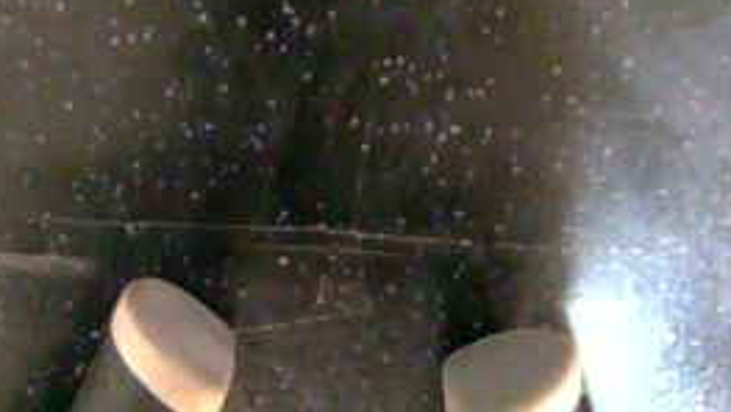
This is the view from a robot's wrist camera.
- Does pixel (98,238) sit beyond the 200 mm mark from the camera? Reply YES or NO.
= NO.
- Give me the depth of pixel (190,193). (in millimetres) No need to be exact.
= 86
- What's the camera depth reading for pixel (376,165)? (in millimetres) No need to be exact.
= 88
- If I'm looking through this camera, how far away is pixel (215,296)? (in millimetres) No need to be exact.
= 89
